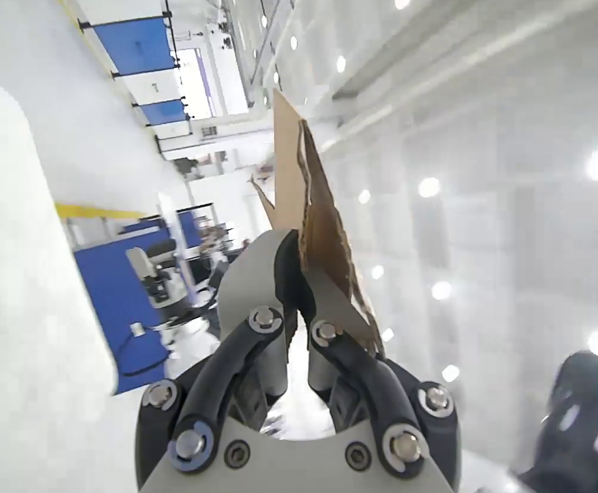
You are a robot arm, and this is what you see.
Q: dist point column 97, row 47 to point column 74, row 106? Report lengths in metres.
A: It comes to 1.84 m.
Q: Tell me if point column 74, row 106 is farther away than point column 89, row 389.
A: Yes
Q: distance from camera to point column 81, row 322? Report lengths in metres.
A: It's about 0.51 m away.
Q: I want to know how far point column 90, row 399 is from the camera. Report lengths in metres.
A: Around 0.46 m.
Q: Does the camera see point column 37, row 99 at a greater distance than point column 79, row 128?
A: No
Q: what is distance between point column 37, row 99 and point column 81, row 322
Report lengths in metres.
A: I'd say 2.44 m.
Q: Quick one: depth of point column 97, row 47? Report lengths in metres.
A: Approximately 3.74 m.
